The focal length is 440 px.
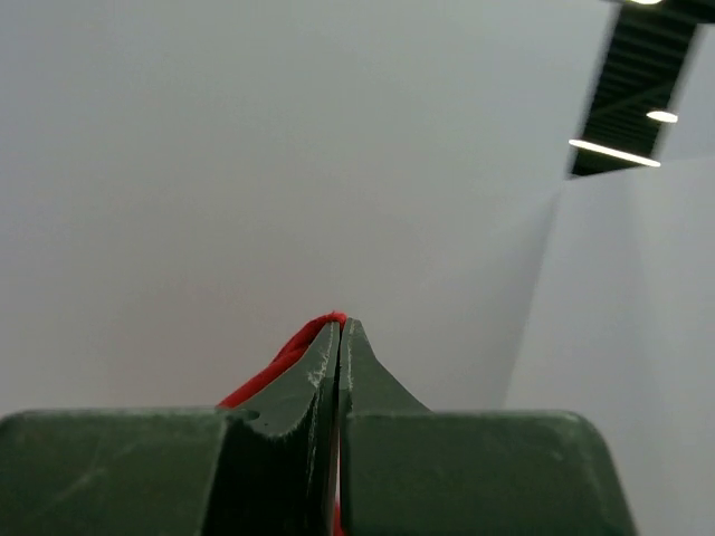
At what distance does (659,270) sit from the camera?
44.6cm

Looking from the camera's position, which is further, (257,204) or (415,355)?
(415,355)

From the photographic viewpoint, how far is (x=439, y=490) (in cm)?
3.0

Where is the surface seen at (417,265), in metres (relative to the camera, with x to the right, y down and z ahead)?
(0.088, -0.009, 0.675)

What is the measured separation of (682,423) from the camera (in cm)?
39.6

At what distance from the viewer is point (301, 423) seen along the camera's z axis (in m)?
0.07

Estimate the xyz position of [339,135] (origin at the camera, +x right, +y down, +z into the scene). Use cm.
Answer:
(-2.9, -19.0, 61.7)

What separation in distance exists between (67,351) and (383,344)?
487 mm

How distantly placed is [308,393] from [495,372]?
0.70 m

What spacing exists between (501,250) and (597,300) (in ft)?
0.57

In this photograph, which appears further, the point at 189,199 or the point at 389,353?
the point at 389,353

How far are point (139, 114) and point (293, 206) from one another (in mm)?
239

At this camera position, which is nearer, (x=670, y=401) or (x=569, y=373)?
(x=670, y=401)

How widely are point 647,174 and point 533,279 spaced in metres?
0.25

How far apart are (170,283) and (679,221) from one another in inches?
25.33

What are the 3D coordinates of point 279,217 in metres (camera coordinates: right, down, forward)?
(-0.116, -0.078, 0.640)

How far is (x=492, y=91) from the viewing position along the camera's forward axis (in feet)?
2.04

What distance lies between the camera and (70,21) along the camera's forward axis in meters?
0.56

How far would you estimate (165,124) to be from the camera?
0.60 m

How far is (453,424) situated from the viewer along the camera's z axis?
33 mm

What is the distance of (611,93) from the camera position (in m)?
2.31

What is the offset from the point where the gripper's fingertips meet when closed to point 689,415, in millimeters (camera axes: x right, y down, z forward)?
(299, 110, 240)

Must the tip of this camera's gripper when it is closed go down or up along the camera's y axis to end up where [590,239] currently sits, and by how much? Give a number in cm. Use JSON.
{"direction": "up", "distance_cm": 6.1}

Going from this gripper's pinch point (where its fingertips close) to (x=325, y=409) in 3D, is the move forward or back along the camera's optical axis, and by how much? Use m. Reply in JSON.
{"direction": "back", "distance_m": 0.072}

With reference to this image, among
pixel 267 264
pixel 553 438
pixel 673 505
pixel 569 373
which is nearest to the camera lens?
pixel 553 438

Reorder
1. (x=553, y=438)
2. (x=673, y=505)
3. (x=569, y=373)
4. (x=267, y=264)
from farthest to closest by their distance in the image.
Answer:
1. (x=267, y=264)
2. (x=569, y=373)
3. (x=673, y=505)
4. (x=553, y=438)

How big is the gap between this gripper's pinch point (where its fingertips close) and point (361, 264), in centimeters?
51.9
